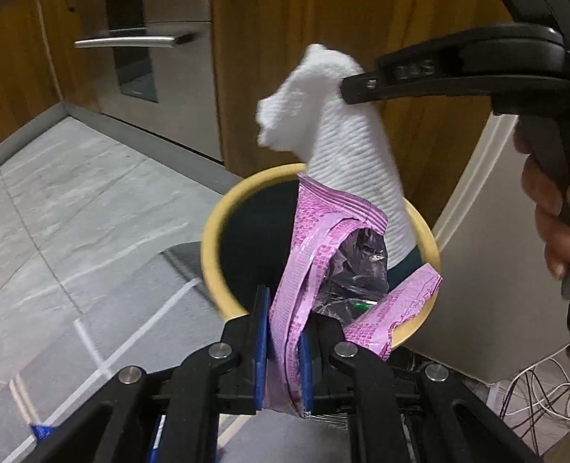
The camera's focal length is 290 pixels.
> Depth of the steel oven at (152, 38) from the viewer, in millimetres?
~410 mm
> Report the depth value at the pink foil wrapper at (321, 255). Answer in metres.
~0.094 m
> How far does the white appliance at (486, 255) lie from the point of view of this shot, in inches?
~10.7 in
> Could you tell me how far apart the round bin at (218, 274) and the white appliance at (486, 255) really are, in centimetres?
~29.4 cm
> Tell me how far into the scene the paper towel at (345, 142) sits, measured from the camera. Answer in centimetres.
~19.0 cm
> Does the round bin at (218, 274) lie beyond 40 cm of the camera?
no
